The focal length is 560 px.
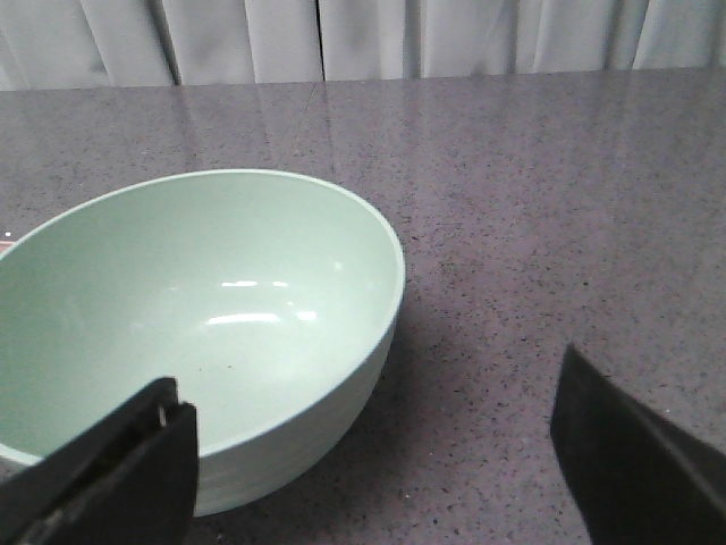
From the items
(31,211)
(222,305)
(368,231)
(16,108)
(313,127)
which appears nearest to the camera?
(368,231)

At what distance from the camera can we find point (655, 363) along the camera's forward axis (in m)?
0.325

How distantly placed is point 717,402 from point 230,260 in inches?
11.30

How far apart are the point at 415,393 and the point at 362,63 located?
0.530 meters

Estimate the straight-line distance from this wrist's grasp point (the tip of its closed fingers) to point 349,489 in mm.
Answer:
175

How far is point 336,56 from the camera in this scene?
0.722 metres

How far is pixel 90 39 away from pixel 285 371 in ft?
1.996

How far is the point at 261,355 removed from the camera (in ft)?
1.089

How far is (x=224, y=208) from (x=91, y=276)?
83 millimetres

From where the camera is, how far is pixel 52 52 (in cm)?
73.3

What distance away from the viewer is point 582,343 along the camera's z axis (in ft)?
1.117

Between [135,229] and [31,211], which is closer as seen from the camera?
[135,229]

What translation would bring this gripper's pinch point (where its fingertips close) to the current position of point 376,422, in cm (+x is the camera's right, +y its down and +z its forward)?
(0.6, 5.6, 18.5)

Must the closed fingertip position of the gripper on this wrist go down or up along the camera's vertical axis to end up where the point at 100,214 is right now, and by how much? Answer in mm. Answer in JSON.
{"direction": "up", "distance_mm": 57}

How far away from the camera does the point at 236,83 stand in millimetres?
753

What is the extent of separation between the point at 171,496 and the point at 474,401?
0.756 ft

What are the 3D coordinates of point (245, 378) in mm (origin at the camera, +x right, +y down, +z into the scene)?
(-65, 68, 321)

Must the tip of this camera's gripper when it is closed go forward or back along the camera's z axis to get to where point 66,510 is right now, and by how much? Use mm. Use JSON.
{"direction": "back", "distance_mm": 44}

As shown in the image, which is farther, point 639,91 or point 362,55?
point 362,55

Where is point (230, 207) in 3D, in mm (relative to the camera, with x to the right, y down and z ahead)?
(-78, -32, 340)

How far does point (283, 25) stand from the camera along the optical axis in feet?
2.299

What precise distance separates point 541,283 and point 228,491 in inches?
10.31

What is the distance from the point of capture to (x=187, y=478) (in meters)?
0.113

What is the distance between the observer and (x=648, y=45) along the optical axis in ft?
2.273

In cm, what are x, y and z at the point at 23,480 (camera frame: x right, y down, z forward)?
(-4.6, 3.0, 7.7)

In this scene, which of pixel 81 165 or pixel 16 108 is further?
pixel 16 108

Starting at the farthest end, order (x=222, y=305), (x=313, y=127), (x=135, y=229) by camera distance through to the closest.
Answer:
(x=313, y=127)
(x=222, y=305)
(x=135, y=229)
